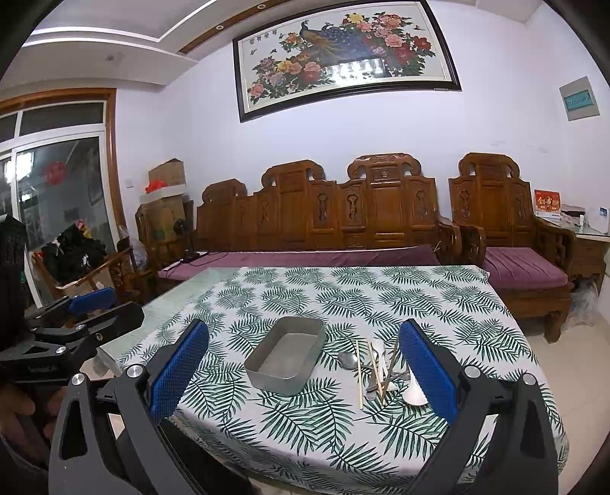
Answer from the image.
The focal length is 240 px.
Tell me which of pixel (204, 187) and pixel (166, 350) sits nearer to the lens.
Pixel (166, 350).
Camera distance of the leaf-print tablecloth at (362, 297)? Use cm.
74 cm.
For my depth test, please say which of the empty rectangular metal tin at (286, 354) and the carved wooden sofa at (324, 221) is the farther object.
The carved wooden sofa.
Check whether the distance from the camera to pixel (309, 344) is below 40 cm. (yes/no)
No.
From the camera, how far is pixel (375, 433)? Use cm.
29 cm.
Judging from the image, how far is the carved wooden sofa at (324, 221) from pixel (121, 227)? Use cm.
198 cm.
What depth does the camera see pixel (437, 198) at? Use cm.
137 cm.
